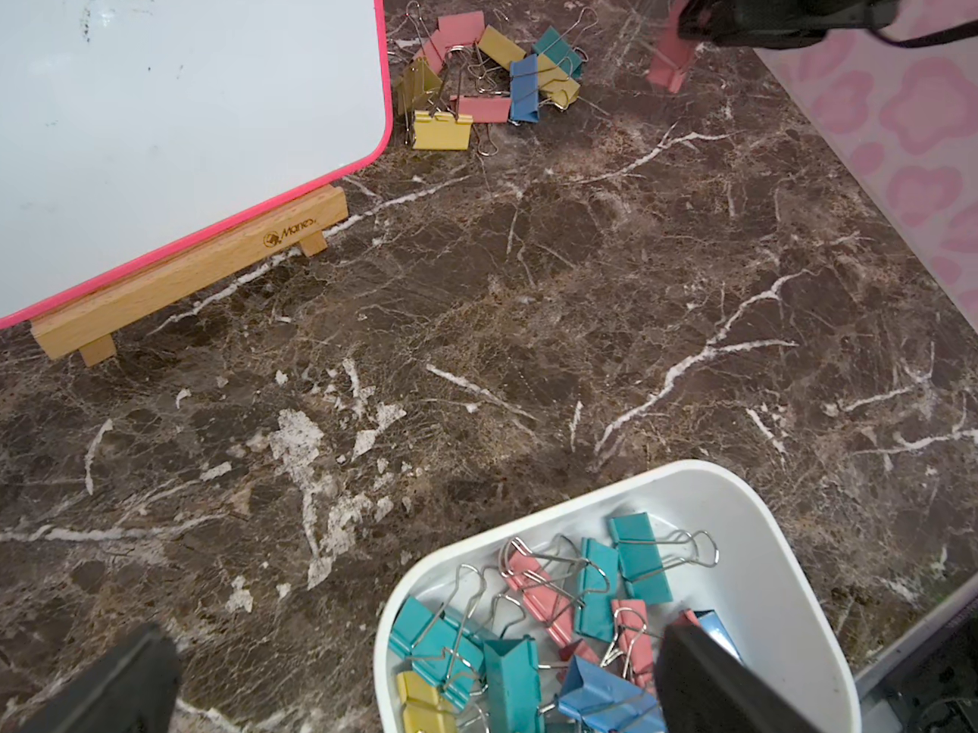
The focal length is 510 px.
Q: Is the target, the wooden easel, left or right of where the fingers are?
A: left
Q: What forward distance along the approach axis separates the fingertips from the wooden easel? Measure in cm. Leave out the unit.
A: 22.3
